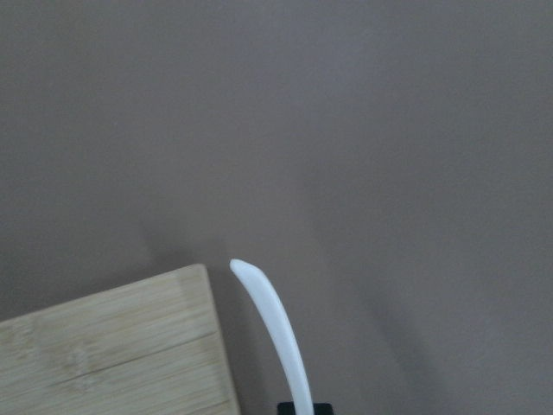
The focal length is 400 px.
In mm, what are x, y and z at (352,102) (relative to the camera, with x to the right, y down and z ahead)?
(43, -62, 232)

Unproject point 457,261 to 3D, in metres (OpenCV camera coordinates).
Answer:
(0.099, 0.028, 0.221)

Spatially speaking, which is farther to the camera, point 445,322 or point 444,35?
point 444,35

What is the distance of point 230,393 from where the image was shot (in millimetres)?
186

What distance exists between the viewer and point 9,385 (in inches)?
7.07

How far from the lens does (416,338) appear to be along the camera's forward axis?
0.694ft

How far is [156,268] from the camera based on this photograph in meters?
0.207

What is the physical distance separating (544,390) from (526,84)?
0.577ft

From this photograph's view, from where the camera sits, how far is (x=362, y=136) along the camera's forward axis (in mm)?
229

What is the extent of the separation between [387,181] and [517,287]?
92 millimetres

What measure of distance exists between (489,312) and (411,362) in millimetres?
52

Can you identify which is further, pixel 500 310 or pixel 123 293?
pixel 500 310

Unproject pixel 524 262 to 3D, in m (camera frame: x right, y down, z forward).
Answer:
(0.138, 0.029, 0.224)

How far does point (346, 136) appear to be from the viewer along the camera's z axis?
229 millimetres

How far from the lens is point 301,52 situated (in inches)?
9.26

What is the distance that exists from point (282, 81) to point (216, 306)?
13.0 cm

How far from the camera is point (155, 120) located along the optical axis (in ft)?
0.727

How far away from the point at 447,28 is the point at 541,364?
20.0 cm

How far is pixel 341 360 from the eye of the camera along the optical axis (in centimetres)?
20.7

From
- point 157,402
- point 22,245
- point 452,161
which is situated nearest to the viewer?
point 157,402

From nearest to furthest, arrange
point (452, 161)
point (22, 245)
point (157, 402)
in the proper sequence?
point (157, 402) < point (22, 245) < point (452, 161)

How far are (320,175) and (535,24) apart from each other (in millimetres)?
172

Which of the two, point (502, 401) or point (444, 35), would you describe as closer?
point (502, 401)
